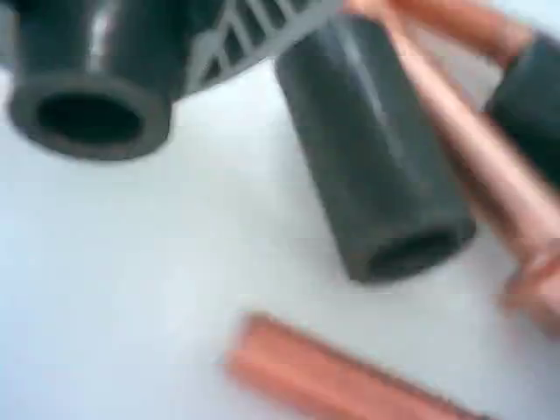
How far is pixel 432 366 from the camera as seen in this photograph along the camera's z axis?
18.8 cm

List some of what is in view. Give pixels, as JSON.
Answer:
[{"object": "black sleeve", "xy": [88, 97]}]

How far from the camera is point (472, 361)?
18.6 cm

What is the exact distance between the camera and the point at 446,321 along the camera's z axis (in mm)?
177
